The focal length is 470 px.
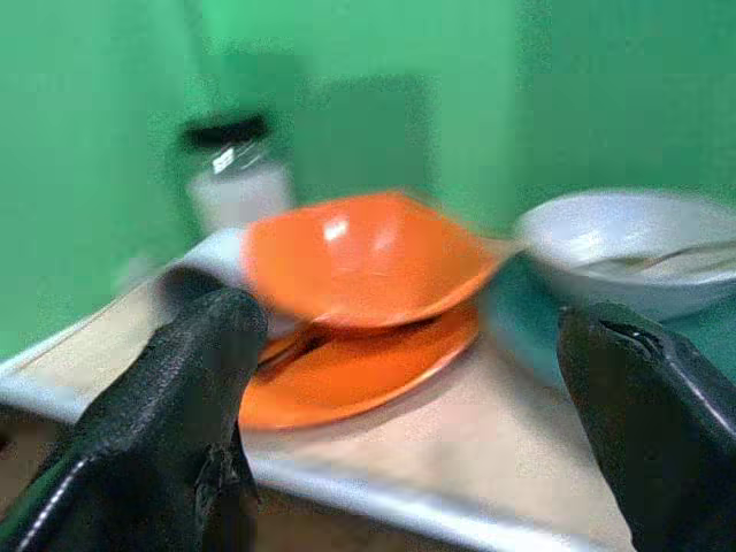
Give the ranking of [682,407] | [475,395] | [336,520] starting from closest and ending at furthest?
[682,407]
[336,520]
[475,395]

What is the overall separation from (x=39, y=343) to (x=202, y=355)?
450 millimetres

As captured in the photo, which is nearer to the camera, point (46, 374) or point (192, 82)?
point (46, 374)

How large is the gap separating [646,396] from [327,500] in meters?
0.215

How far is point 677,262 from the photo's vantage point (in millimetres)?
326

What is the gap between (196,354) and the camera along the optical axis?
0.230 feet

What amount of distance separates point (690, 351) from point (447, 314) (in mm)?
260

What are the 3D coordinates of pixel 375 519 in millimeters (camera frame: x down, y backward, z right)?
(124, -237, 2)

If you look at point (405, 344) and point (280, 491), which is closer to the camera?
point (280, 491)

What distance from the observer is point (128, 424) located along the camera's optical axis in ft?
0.189

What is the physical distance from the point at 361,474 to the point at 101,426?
22.2 cm

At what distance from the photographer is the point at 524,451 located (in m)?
0.253

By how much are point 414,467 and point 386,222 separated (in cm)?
21.8

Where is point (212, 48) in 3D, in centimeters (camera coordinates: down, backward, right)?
(-23.8, -49.3, -16.8)

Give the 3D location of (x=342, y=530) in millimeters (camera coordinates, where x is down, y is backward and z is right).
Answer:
(128, -235, -15)

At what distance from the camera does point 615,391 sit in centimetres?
7.9

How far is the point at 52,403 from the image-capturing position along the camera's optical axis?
1.170 feet

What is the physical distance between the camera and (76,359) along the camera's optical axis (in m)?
0.398

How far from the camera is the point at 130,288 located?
1.604 ft

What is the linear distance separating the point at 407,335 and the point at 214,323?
10.31 inches

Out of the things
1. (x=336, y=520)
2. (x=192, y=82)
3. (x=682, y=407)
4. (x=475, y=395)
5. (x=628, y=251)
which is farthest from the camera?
(x=192, y=82)

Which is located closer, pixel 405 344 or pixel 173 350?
pixel 173 350

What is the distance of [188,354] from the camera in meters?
0.069
